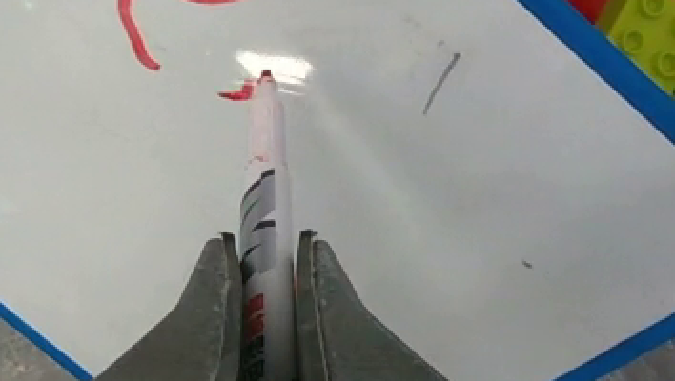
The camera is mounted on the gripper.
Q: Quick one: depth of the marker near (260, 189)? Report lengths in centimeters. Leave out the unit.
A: 14.3
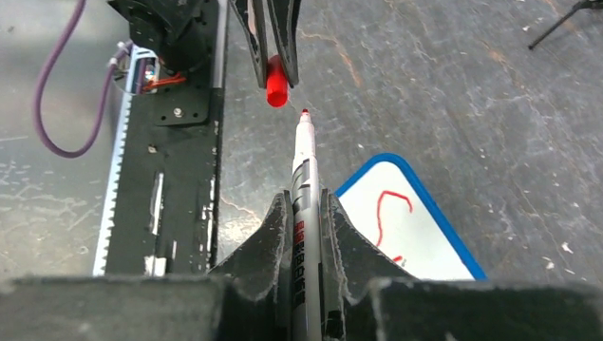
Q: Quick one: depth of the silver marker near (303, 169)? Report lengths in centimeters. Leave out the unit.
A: 15.9
